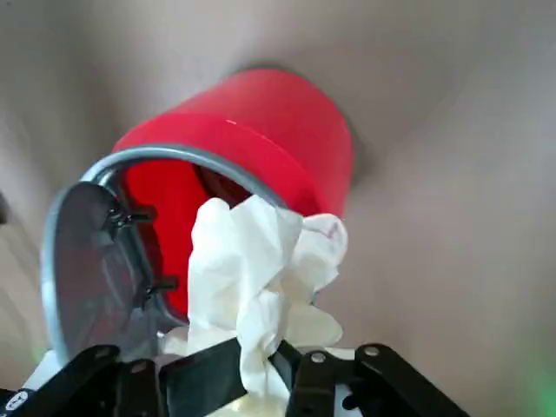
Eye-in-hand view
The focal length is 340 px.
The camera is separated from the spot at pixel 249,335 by 11.7 cm.
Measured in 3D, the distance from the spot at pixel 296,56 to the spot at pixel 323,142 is 12.5 cm.
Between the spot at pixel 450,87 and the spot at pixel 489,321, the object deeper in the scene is the spot at pixel 489,321.
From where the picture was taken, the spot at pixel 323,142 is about 25.5 cm away.
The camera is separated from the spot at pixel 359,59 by 31.7 cm.
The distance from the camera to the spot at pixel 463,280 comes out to 41.0 cm.
